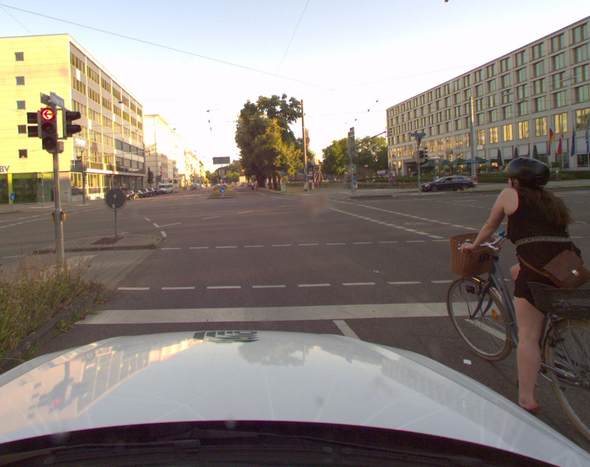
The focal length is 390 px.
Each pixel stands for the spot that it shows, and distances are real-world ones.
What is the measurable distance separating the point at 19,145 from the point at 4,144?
6.91 ft

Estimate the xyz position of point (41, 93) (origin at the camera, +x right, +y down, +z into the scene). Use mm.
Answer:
(-4904, -2627, 6574)

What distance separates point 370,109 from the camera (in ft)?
77.7

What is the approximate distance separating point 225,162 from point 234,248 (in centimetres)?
3705

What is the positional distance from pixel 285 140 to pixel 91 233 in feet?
162

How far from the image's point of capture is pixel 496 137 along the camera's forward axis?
275ft

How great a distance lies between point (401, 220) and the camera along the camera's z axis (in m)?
15.5

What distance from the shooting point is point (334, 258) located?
27.8 feet

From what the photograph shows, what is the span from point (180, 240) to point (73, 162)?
39.0 metres

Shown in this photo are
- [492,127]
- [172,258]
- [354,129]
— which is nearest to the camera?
[172,258]

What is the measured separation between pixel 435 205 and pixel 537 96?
65358mm

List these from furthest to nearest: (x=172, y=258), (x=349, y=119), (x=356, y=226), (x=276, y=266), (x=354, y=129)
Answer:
(x=354, y=129) > (x=349, y=119) > (x=356, y=226) > (x=172, y=258) > (x=276, y=266)

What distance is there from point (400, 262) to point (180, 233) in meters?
7.25

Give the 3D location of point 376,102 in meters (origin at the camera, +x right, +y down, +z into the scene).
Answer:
(4.36, -7.17, 22.15)

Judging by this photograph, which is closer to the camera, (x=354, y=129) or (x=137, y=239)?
(x=137, y=239)

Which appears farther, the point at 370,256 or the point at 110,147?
the point at 110,147

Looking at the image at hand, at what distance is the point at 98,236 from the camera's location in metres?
11.3

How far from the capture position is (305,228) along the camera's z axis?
13.8 m

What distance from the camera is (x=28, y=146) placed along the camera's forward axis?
4638cm

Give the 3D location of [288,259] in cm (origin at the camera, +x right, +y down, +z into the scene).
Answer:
(-20, 51, 826)

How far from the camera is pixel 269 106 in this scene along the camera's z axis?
65.2 meters

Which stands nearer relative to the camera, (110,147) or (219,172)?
(219,172)

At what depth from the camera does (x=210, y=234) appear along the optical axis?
12123 mm
